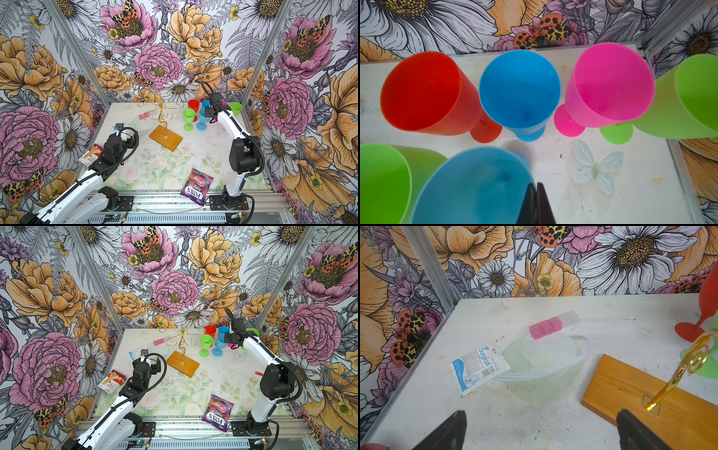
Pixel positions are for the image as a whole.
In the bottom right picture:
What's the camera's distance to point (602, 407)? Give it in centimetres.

roughly 27.8 cm

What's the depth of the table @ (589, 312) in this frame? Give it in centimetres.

roughly 48.2 cm

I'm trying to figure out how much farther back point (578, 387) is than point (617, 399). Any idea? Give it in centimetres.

roughly 4.3 cm

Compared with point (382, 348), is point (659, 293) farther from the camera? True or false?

true

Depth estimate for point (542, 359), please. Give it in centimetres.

roughly 38.0 cm

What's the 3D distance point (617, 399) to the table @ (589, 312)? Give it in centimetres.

roughly 26.8 cm

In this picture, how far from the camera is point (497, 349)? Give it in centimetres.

roughly 40.0 cm

